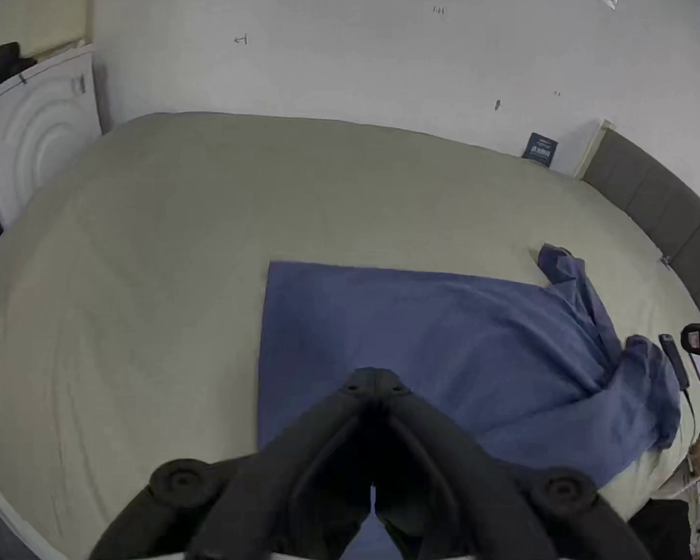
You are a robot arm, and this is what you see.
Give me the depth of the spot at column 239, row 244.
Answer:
Looks like 37.7 centimeters.
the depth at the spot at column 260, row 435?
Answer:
Somewhere near 22.3 centimeters.
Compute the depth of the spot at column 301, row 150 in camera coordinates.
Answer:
Maybe 62.1 centimeters.
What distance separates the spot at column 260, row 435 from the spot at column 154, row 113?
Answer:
It comes to 118.9 centimeters.
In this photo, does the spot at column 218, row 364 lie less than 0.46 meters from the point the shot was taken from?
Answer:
Yes
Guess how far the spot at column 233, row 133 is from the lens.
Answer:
66.5 centimeters or so.
